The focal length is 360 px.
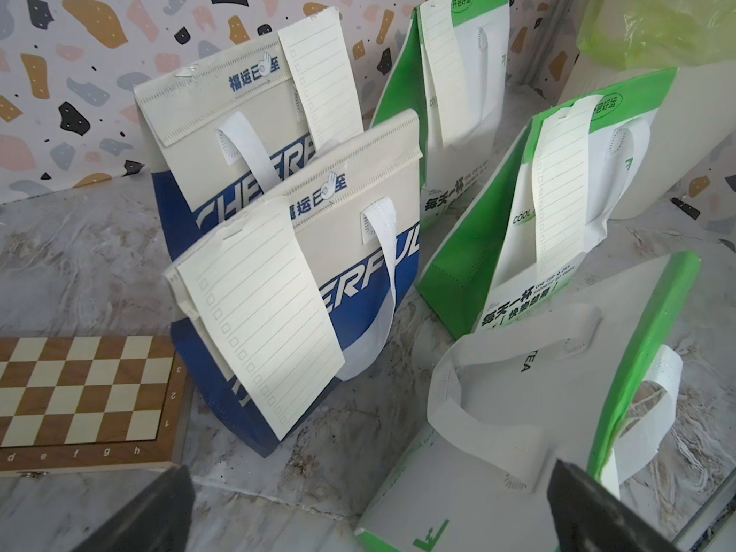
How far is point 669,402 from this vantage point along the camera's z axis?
0.21 metres

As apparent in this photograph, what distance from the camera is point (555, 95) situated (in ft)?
2.79

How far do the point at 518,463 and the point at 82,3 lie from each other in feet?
1.97

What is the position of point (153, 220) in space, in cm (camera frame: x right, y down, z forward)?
(-30.0, -7.2, 50.9)

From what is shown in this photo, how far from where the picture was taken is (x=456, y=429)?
22.7 cm

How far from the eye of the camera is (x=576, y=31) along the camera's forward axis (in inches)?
30.00

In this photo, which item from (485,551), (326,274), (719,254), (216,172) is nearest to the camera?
(485,551)

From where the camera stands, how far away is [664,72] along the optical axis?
31.9 centimetres

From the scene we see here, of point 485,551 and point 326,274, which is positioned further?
point 326,274

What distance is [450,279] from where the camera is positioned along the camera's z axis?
426 millimetres

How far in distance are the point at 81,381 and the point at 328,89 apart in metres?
0.36

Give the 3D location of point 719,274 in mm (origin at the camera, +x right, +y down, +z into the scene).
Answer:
(572, -2, 577)

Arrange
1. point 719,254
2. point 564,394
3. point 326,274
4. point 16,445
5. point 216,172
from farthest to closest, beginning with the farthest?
point 719,254
point 16,445
point 216,172
point 326,274
point 564,394

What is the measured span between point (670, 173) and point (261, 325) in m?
0.69

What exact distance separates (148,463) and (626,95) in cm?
51.7

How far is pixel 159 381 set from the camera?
363mm

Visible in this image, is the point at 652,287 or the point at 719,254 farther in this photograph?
the point at 719,254

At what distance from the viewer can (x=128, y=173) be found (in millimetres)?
575

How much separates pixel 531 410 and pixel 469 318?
220 millimetres

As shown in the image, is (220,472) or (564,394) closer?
(564,394)

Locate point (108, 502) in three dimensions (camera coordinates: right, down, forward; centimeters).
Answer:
(-23.8, 19.4, 32.9)

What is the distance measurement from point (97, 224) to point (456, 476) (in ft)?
1.77

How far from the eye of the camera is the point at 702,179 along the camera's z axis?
0.65 metres
